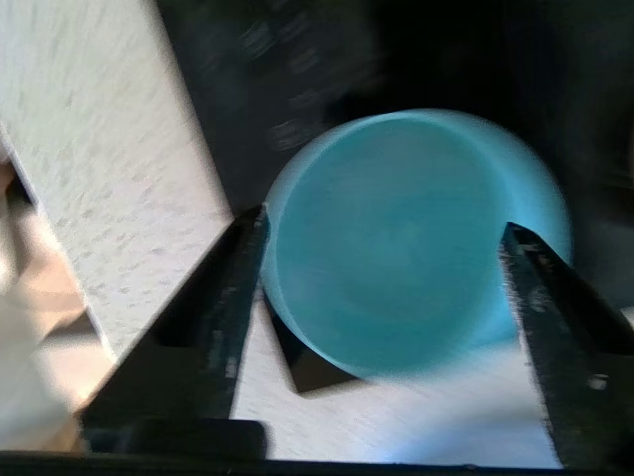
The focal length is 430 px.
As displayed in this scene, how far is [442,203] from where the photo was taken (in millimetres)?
230

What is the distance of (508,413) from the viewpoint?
270 millimetres

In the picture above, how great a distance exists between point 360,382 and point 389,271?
78 millimetres

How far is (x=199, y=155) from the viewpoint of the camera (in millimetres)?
238

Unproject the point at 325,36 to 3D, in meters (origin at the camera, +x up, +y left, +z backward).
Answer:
(0.103, -0.005, -0.220)

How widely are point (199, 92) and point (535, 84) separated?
177 mm

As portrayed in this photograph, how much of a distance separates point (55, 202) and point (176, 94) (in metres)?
0.095

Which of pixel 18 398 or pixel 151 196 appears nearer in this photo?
pixel 151 196

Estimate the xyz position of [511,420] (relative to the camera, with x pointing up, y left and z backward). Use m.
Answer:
(-0.119, -0.128, -0.271)

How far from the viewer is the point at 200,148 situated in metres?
0.237

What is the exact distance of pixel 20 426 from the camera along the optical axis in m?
1.426

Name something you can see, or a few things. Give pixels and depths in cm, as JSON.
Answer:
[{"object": "teal bowl", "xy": [409, 245], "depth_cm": 23.7}]

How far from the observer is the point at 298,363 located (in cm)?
26.8

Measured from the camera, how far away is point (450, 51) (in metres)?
0.224

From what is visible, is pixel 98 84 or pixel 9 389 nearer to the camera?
pixel 98 84

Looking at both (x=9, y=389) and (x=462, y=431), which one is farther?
(x=9, y=389)

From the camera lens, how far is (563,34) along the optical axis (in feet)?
0.682

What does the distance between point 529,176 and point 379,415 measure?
174mm
